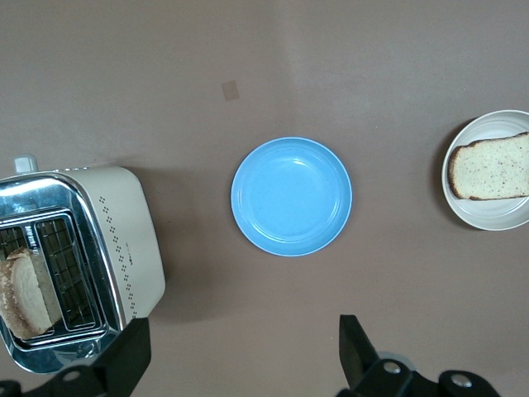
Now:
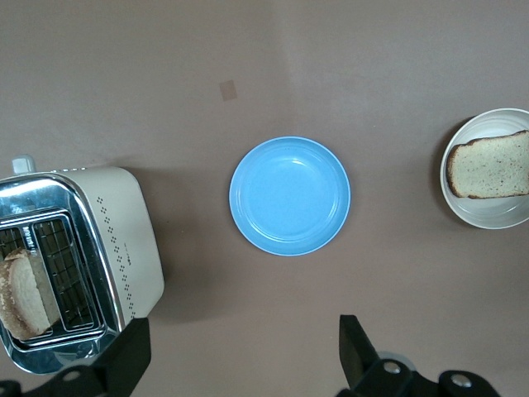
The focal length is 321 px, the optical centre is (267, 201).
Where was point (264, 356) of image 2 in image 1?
[265, 356]
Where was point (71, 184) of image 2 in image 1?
[73, 184]
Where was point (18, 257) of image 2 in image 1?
[20, 256]
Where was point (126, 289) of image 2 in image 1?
[127, 289]
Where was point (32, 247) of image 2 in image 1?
[34, 246]
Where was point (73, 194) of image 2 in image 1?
[76, 194]
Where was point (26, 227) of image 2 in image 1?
[28, 226]
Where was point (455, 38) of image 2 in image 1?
[457, 39]
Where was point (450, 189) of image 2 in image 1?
[452, 191]
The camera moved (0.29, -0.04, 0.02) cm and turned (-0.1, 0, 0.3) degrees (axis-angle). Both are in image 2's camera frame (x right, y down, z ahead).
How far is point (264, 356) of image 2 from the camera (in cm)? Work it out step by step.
In image 1: (265, 356)
Lens distortion: small
Corrected for the turn = (265, 356) rotated by (0.1, 0, -0.3) degrees = (266, 355)
Parallax in x = 266 - 264 = 2 px, too small to triangulate
Depth: about 59.6 cm
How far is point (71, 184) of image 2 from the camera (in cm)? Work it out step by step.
In image 1: (73, 184)
Lens distortion: small
Corrected for the turn = (73, 184) rotated by (0.1, 0, -0.3) degrees = (73, 184)
Parallax in x = 73 - 71 = 2 px, too small to triangulate
Depth: about 36.6 cm
